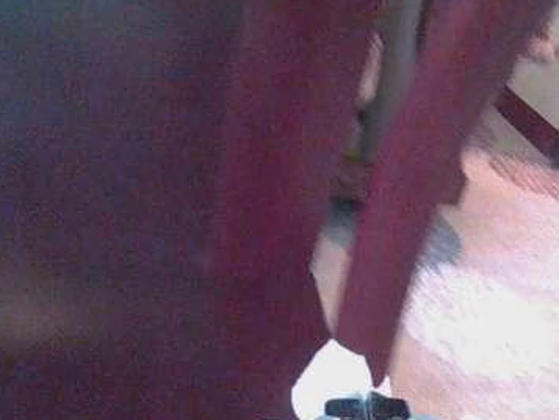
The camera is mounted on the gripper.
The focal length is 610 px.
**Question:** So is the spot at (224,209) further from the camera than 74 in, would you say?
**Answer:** Nope.

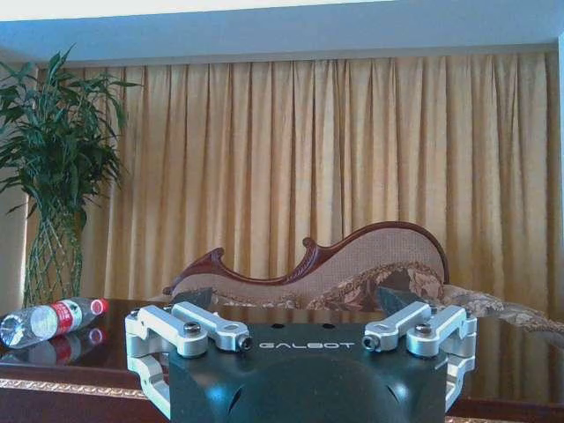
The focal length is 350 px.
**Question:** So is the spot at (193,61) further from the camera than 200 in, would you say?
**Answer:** Nope.

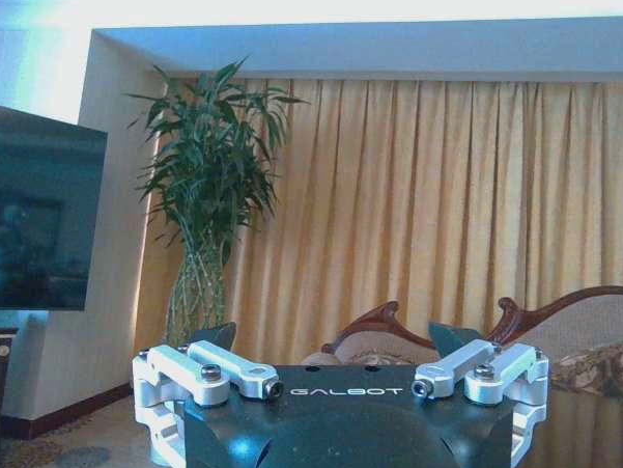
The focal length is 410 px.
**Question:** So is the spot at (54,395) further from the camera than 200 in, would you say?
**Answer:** Nope.

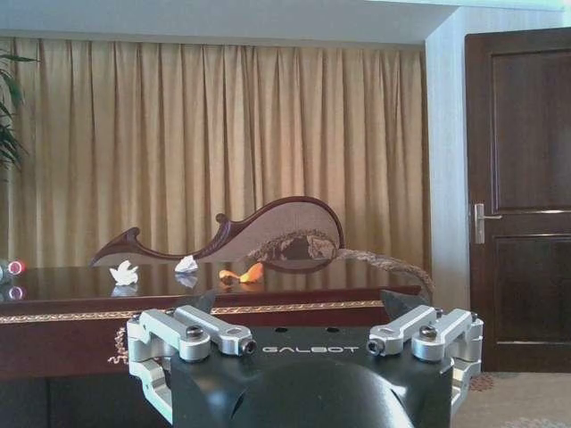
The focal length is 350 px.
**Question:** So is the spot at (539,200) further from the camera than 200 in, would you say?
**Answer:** Nope.

